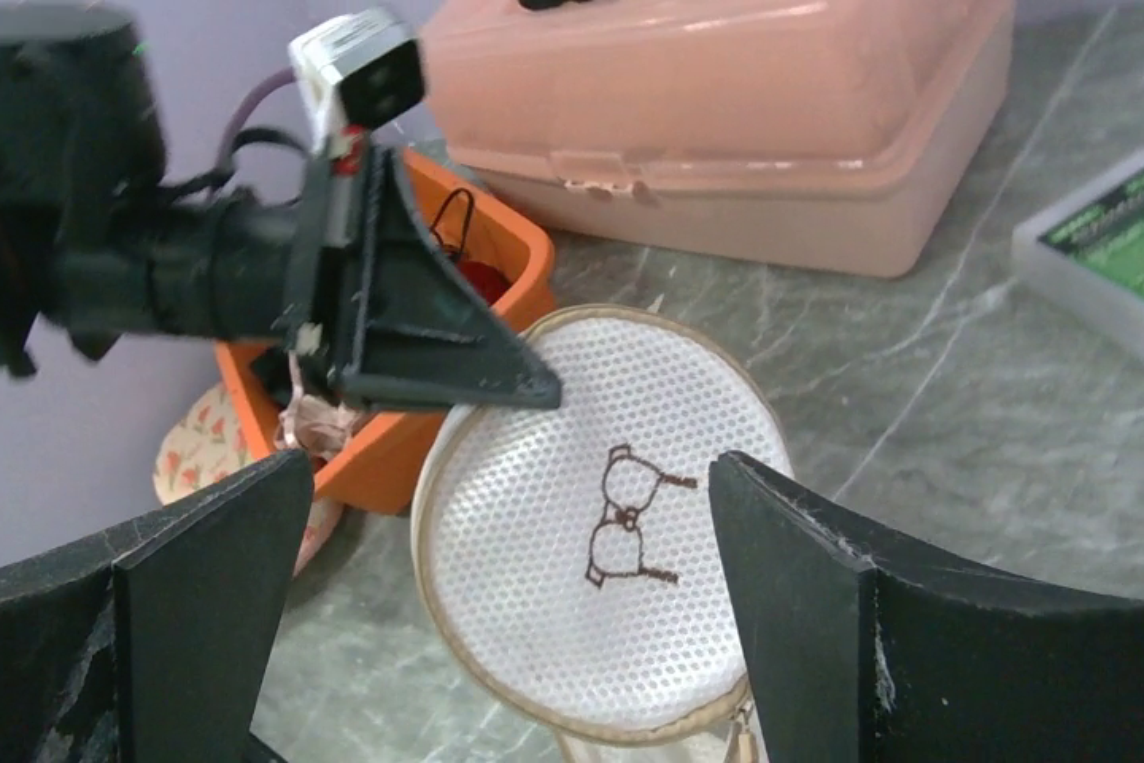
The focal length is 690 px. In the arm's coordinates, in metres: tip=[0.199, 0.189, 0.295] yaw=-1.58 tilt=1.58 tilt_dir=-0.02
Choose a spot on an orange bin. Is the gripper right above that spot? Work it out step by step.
Orange bin: at (367, 477)
Spot straight below the gripper: (821, 745)
Offset right in the image ≈ -0.262 m
Offset up in the image ≈ 0.195 m
Image right, in the arm's axes = (cos(yaw), sin(yaw)) = (cos(-1.58), sin(-1.58)) = (-0.009, -1.000)
Image up, in the arm's axes = (-sin(yaw), cos(yaw)) = (1.000, -0.009)
Move = offset right · image right + offset up · image up = -0.262 · (-0.009, -1.000) + 0.195 · (1.000, -0.009) = (0.197, 0.260) m
Goal = tip + move = (0.199, 0.189) + (0.197, 0.260) = (0.396, 0.449) m
Length of the move = √(0.197² + 0.260²) = 0.326 m
Lined up (within 0.02 m)? 0.326 ≥ 0.02, so no
